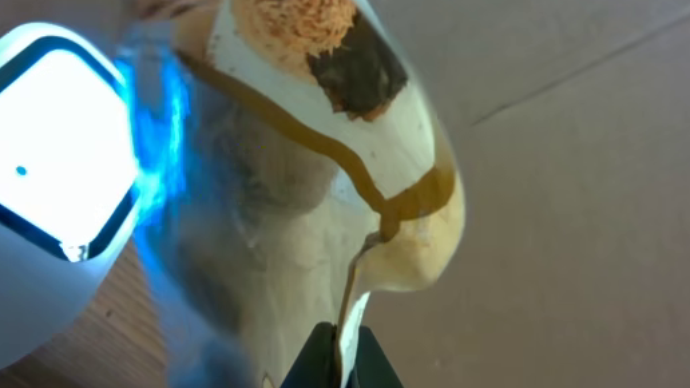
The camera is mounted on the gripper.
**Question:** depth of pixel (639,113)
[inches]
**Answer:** It's roughly 10.4 inches from the lens.

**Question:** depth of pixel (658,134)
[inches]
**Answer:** It's roughly 10.7 inches from the lens.

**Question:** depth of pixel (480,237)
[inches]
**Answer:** It's roughly 12.1 inches from the lens.

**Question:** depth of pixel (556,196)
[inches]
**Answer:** It's roughly 11.5 inches from the lens.

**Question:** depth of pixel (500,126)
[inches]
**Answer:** It's roughly 10.5 inches from the lens.

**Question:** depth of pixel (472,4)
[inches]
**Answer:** It's roughly 9.2 inches from the lens.

